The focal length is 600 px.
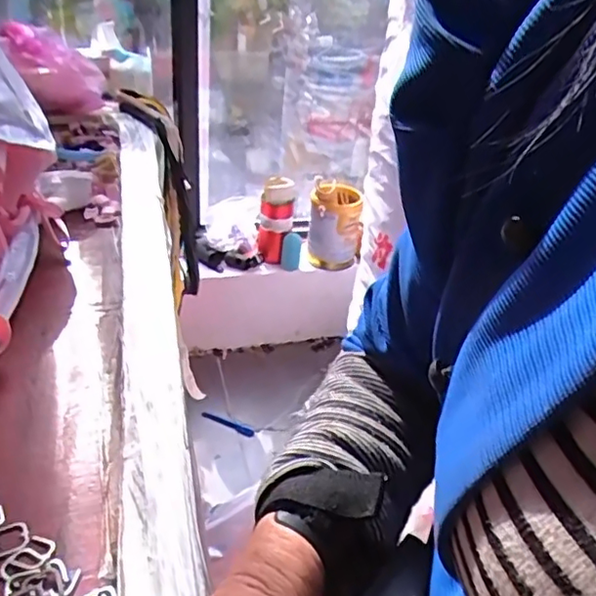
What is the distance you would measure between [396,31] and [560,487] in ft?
3.731

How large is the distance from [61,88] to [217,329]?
31.42 inches

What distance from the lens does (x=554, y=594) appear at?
15.7 centimetres

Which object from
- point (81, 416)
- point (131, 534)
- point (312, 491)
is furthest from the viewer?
point (81, 416)

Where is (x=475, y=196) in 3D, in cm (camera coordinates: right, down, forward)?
(6.2, -3.6, 21.2)

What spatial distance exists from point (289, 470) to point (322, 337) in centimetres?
134.3

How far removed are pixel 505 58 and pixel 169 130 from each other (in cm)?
68.4

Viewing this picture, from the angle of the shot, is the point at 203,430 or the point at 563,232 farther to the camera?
the point at 203,430

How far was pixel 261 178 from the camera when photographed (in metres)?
1.678

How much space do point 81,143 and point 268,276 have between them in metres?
0.783

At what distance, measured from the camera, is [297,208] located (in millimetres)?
1505

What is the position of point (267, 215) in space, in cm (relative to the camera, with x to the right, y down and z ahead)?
(-7.5, -20.0, 146.5)

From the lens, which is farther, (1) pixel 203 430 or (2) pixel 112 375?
(1) pixel 203 430

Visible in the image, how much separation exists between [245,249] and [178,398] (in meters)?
1.125

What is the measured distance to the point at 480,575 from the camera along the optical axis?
0.184 metres

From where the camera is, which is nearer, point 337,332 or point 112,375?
point 112,375

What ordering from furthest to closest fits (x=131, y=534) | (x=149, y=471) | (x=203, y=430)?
(x=203, y=430), (x=149, y=471), (x=131, y=534)

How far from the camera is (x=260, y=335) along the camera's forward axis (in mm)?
1570

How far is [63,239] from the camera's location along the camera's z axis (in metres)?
0.586

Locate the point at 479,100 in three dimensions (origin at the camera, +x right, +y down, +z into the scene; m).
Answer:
(0.063, -0.069, 0.210)

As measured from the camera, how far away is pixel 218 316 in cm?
148.6

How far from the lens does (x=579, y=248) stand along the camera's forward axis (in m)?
0.176

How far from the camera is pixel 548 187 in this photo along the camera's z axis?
0.622ft
